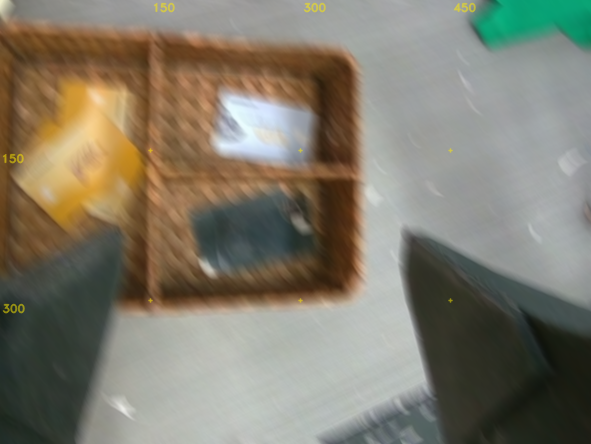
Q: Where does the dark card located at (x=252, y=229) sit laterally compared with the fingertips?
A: Left 0.012 metres.
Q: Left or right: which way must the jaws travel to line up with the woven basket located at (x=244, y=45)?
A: Left.
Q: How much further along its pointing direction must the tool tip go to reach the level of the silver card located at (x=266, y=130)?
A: 0.224 metres.
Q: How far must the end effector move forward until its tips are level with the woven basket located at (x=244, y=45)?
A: 0.215 metres.
